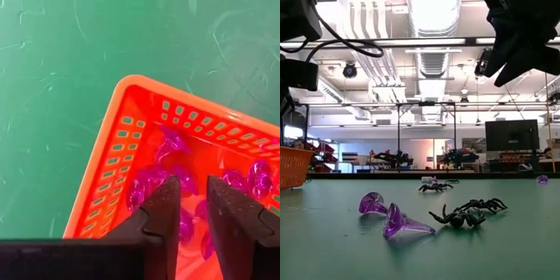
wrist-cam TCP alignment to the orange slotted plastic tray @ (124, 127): left: 3 centimeters and up: 2 centimeters
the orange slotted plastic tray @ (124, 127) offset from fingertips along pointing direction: 2 centimeters
